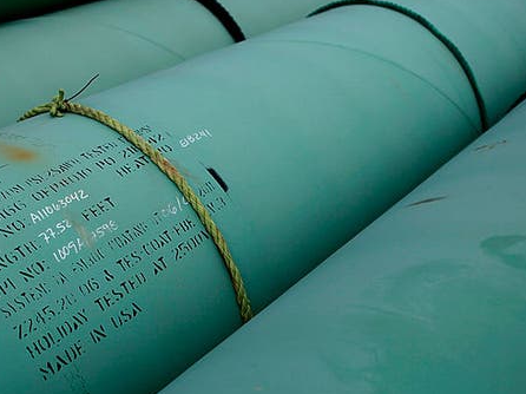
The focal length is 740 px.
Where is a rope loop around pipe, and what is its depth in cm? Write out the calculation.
Pixel: (169, 171)
Edges: (63, 91), (251, 317)
Apparent size = √((251 − 63)² + (317 − 91)²) = 294 px
True size ≈ 68.5 cm
Depth = focal length × true size ÷ apparent size = 740 × 68.5 ÷ 294 = 172.4 cm
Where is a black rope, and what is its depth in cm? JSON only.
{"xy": [431, 30], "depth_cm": 255.0}
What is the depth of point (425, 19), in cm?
255.2
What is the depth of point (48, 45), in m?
2.721
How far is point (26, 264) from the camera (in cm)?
149.5
